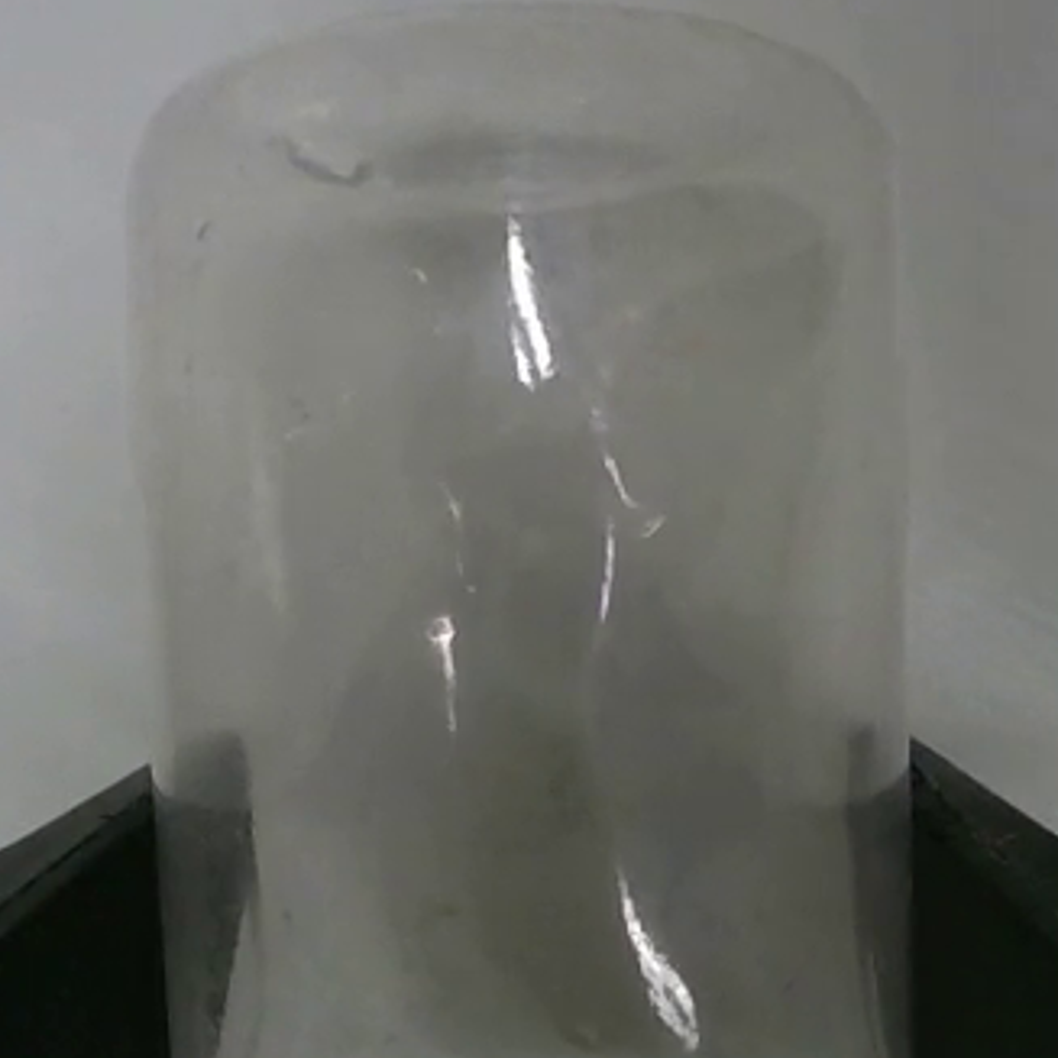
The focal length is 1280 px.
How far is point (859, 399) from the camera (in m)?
0.145
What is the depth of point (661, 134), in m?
0.143
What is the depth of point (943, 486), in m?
0.145
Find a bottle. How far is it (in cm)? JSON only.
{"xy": [519, 418], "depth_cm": 14.2}
